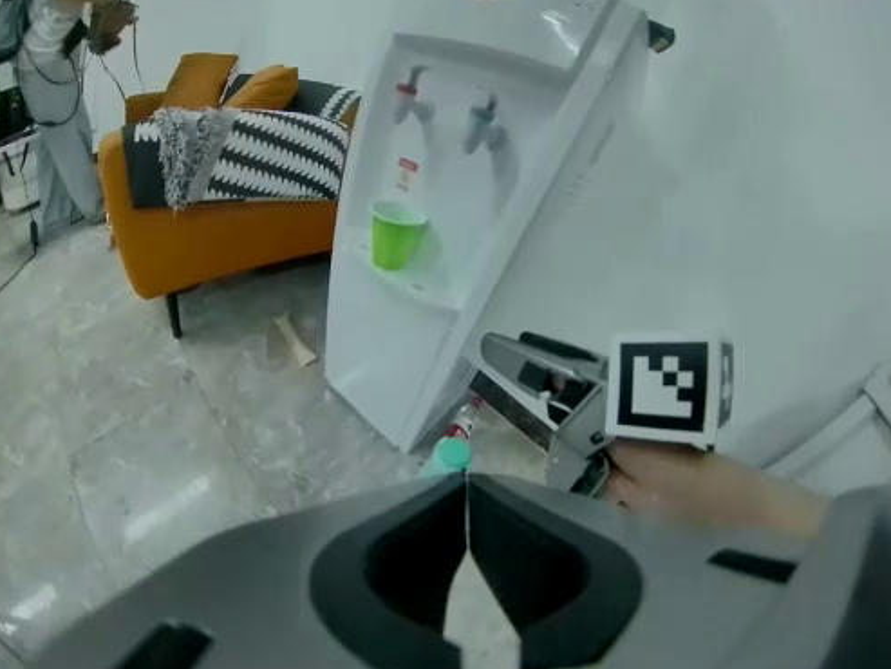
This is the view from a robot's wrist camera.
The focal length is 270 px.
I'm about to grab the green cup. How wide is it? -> Approximately 2.6in.
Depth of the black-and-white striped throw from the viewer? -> Approximately 18.7in.
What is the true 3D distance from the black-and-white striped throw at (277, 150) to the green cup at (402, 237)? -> Approximately 19.5in.
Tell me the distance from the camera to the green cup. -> Approximately 12.9in.
